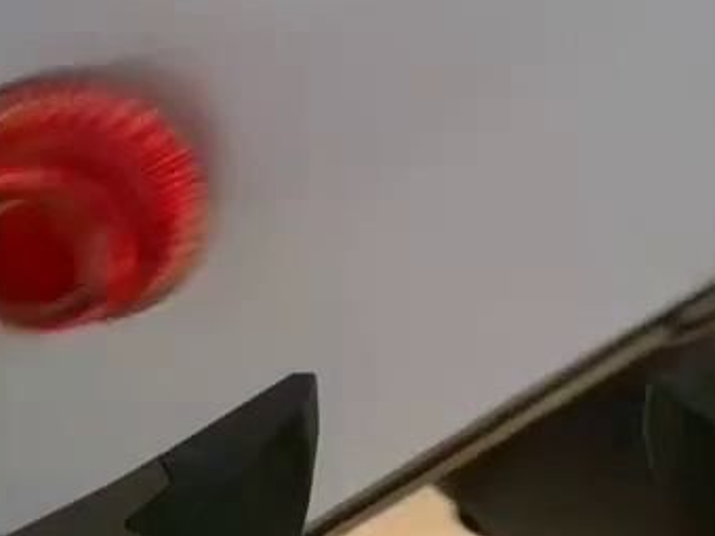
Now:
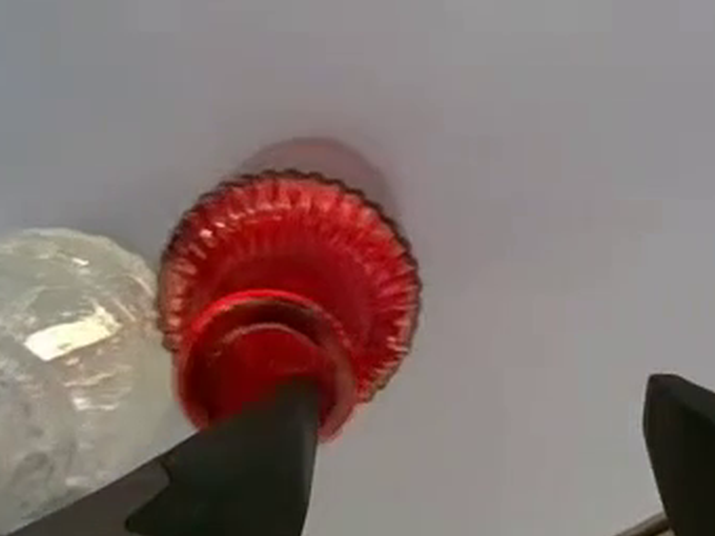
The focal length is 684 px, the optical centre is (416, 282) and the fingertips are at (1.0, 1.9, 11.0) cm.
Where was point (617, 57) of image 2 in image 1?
out of view
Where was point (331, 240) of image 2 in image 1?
[121, 145]
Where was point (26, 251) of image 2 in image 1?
out of view
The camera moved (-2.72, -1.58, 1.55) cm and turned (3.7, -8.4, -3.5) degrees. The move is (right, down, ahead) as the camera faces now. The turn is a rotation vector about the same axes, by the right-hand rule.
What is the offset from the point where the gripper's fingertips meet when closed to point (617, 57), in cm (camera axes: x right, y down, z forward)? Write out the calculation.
Match in image 1: out of view, so can't triangulate
Depth ≈ 22.3 cm
Right of the camera = (x - centre x) × depth / focal length = (617 - 416) × 22.3 / 684 = 6.6 cm
Down from the camera = (y - centre y) × depth / focal length = (57 - 282) × 22.3 / 684 = -7.3 cm
From the fingertips = (right, down, depth) - fingertips = (6.6, -7.3, 22.3) - (1.0, 1.9, 11.0) = (5.6, -9.2, 11.3) cm
Between the fingers? no
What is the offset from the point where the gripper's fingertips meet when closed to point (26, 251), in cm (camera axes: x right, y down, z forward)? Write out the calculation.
Match in image 1: out of view, so can't triangulate
Depth ≈ 21.4 cm
Right of the camera = (x - centre x) × depth / focal length = (26 - 416) × 21.4 / 684 = -12.2 cm
Down from the camera = (y - centre y) × depth / focal length = (251 - 282) × 21.4 / 684 = -1.0 cm
From the fingertips = (right, down, depth) - fingertips = (-12.2, -1.0, 21.4) - (1.0, 1.9, 11.0) = (-13.2, -2.9, 10.4) cm
Between the fingers? no
